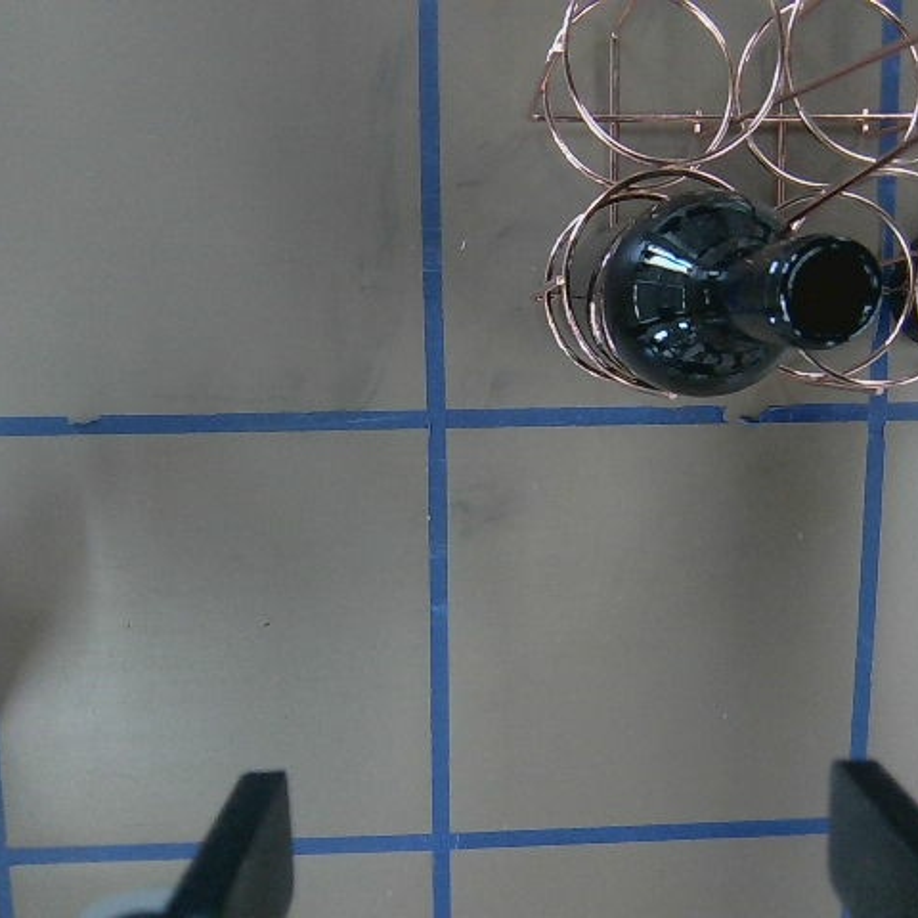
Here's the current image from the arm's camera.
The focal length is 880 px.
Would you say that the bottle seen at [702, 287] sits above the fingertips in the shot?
yes
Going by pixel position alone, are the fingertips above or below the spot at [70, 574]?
below
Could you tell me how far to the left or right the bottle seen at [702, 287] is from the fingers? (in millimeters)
55 millimeters to the right
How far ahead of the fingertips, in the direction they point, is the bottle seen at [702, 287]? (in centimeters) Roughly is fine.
13 centimeters
